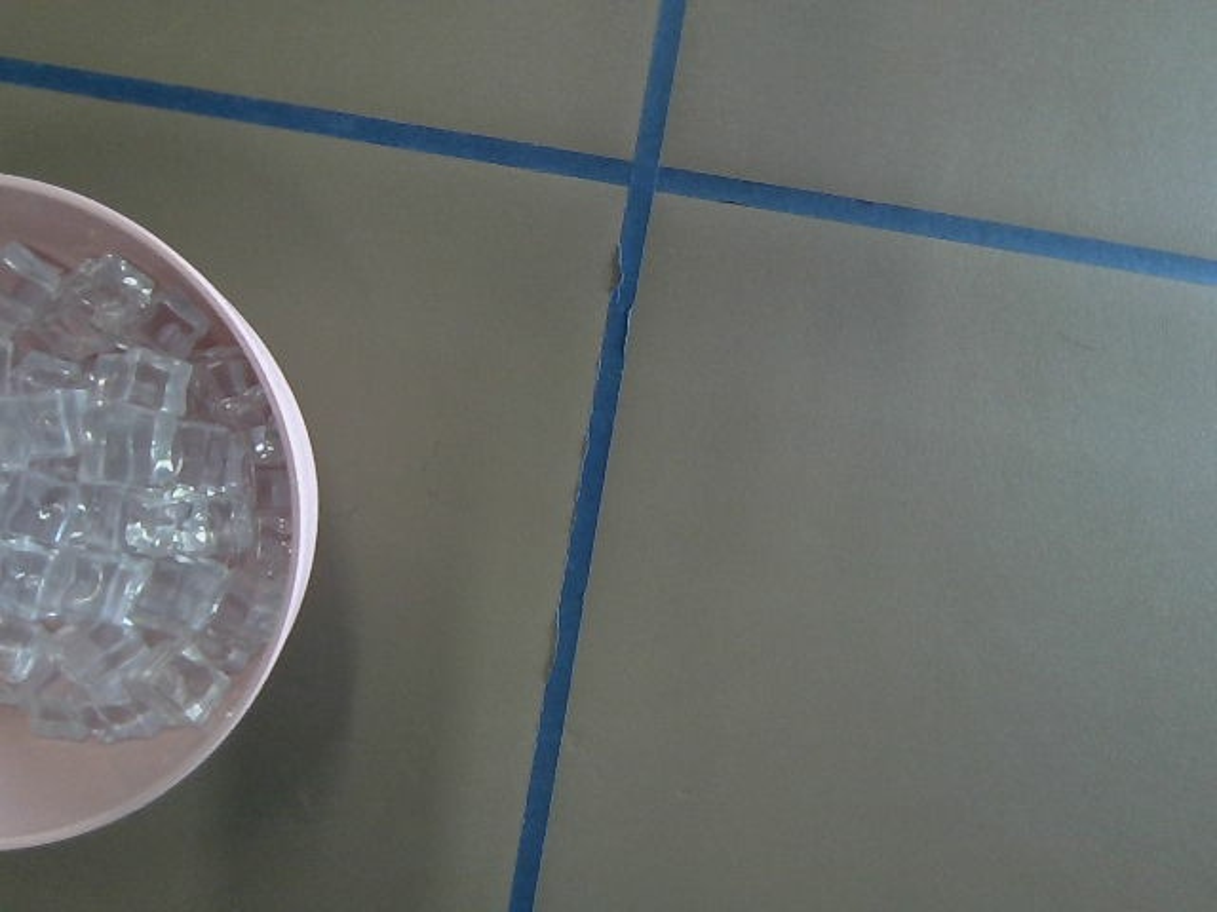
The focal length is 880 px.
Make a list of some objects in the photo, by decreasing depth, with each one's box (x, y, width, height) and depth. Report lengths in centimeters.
- clear plastic cube: [133, 293, 78, 64], 30.4 cm
- clear plastic cube: [11, 350, 75, 43], 30.2 cm
- clear plastic cube: [192, 348, 78, 81], 30.1 cm
- clear plastic cube: [59, 255, 95, 81], 30.0 cm
- clear plastic cube: [247, 422, 38, 45], 29.9 cm
- clear plastic cube: [0, 241, 61, 86], 29.9 cm
- clear plastic cube: [23, 673, 68, 68], 29.9 cm
- clear plastic cube: [173, 422, 72, 68], 29.6 cm
- clear plastic cube: [129, 642, 101, 84], 29.5 cm
- clear plastic cube: [91, 348, 101, 66], 29.4 cm
- clear plastic cube: [0, 616, 46, 89], 29.3 cm
- clear plastic cube: [127, 559, 101, 77], 29.3 cm
- clear plastic cube: [49, 621, 99, 78], 29.3 cm
- clear plastic cube: [80, 403, 97, 83], 29.1 cm
- clear plastic cube: [21, 390, 66, 70], 29.0 cm
- clear plastic cube: [40, 547, 114, 76], 28.9 cm
- clear plastic cube: [0, 542, 51, 79], 28.8 cm
- clear plastic cube: [0, 471, 84, 74], 28.8 cm
- pink bowl: [0, 175, 318, 674], 28.8 cm

